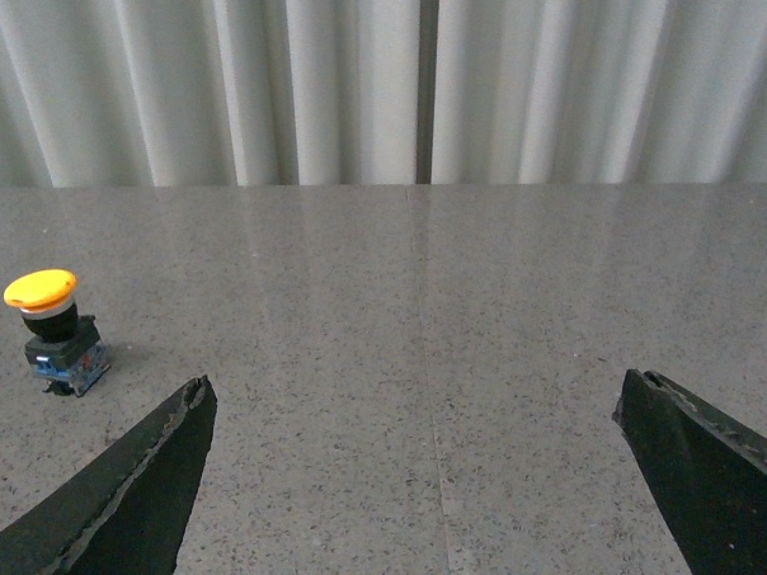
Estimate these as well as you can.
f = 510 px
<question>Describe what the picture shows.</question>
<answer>A push button with a yellow top and a dark base sits at the left of a speckled grey surface, with a pale curtain behind and two dark gripper fingers in the foreground.</answer>
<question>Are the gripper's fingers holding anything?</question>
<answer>No, there is nothing between the gripper's fingers.</answer>
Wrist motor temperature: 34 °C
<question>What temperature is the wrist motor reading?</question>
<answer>The wrist motor temperature reads 34 °C.</answer>
<question>The yellow button at (55, 328): how far in front of the fingers, along the direction the hand points?</question>
<answer>around 17.4 cm</answer>
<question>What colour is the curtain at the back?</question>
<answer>The curtain is a pale grey.</answer>
